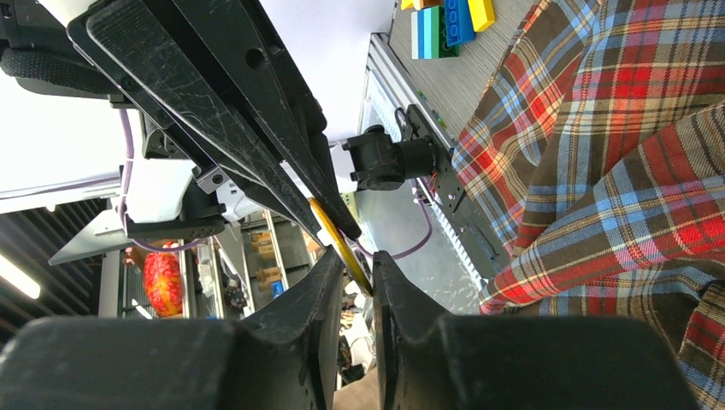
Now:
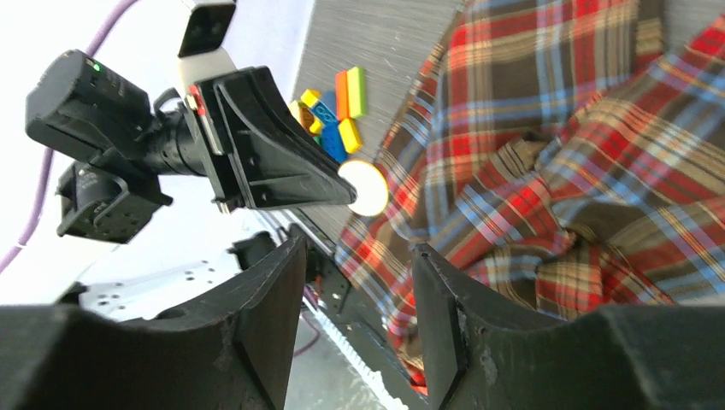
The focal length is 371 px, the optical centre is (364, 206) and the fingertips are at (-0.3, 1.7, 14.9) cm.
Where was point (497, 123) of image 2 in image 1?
[713, 49]
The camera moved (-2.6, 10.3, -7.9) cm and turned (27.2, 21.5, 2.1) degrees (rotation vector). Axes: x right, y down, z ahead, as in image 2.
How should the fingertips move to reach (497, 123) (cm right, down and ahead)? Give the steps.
Match in image 1: (713, 49)
Lens distortion: small
With the camera's turn undone = (713, 49) rotated by (-27.2, -21.5, -2.1) degrees = (496, 240)
Shift in y = 240 - 123 = 117 px
Pixels from centre = 240 - 206 = 34 px
Depth = (focal length * move down - pixels from centre * move ahead) / shift = (371 * 10.3 - 34 * (-7.9)) / 117 = (3821.3 - (-268.6)) / 117 = 4089.9 / 117 = 35.0 cm
Right of the camera = (x - centre x) * depth / focal length = (497 - 364) * 35.0 / 371 = 12.5 cm
Down from the camera = (y - centre y) * depth / focal length = (123 - 206) * 35.0 / 371 = -7.8 cm
Offset = (right, down, depth) - fingertips = (12.5, -7.8, 35.0) - (-0.3, 1.7, 14.9) = (12.8, -9.5, 20.1) cm
Between the fingers? no
